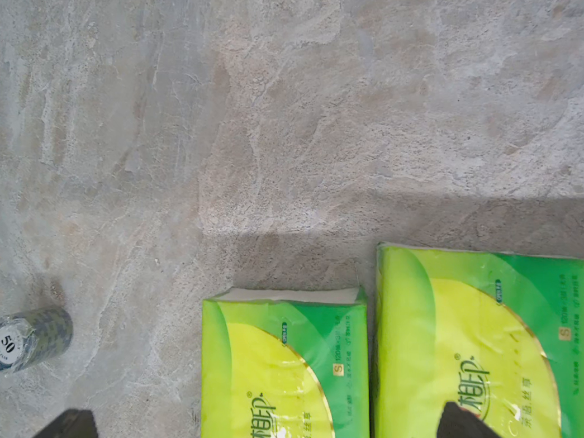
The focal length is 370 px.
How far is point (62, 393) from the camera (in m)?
0.303
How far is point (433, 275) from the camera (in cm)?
19.1
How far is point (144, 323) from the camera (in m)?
0.292
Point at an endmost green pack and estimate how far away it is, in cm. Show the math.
Position in the image: (285, 377)
Endpoints: (202, 408), (368, 408)
Size in pixels = 368 - 202 = 166 px
Physical size ≈ 9.1 cm
Depth = focal length * physical size / size in pixels = 370 * 9.1 / 166 = 20.3 cm
